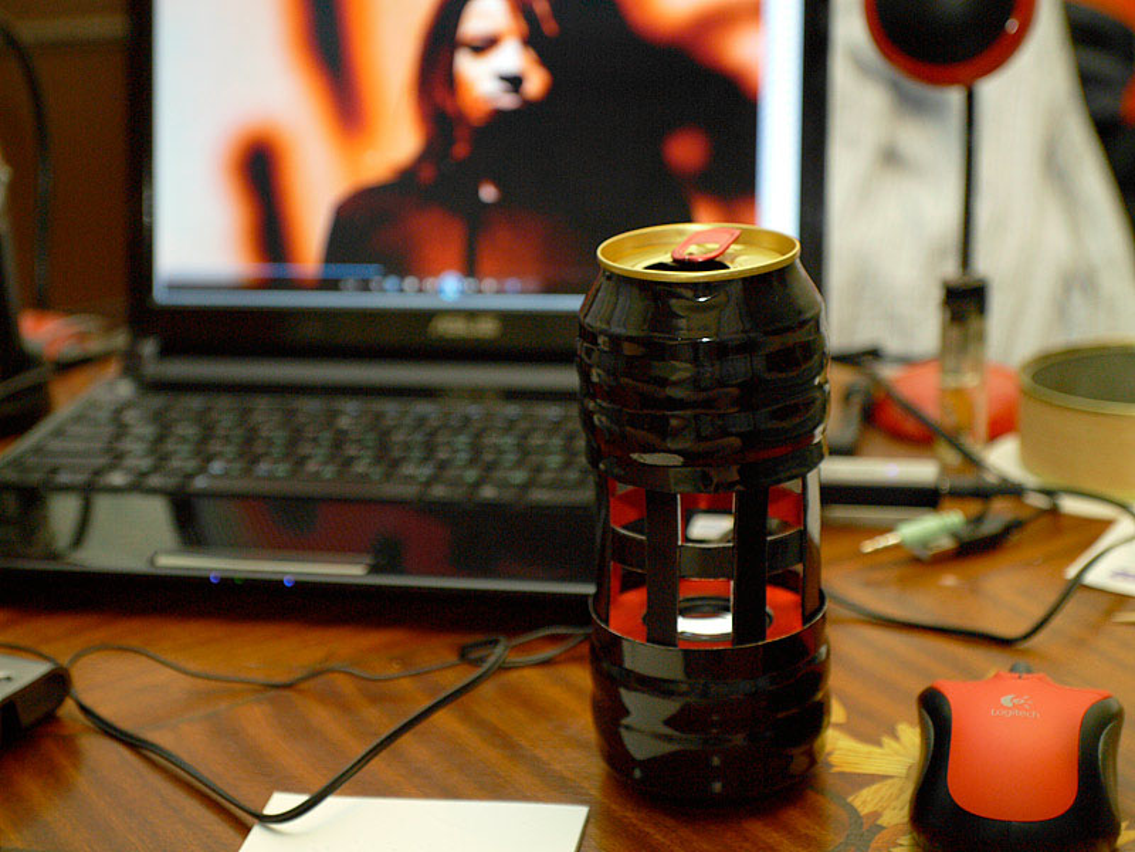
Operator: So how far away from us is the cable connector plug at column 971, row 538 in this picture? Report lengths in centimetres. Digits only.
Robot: 63.0
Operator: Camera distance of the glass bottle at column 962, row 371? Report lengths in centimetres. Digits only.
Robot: 68.7
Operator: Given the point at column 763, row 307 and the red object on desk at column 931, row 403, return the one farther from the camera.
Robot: red object on desk at column 931, row 403
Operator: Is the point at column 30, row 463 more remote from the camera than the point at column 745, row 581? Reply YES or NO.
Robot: YES
